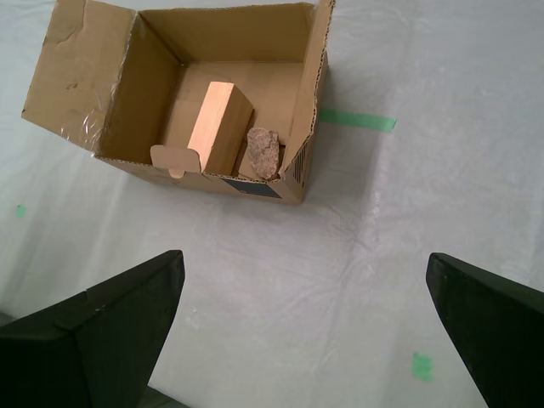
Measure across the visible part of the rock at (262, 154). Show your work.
Real size ≈ 3.8 cm
Opposite edges: (249, 154), (279, 154)
Size in the image = 279 - 249 = 30 px
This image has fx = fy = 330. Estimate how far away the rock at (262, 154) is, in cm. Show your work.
Distance from the camera = focal length · real size / size in the image = 330 · 3.8 / 30 = 41.8 cm
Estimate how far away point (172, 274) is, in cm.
9.8
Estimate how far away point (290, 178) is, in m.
0.32
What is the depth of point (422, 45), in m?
0.41
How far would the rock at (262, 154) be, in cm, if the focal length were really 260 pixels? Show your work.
Distance from the camera = focal length · real size / size in the image = 260 · 3.8 / 30 = 32.9 cm
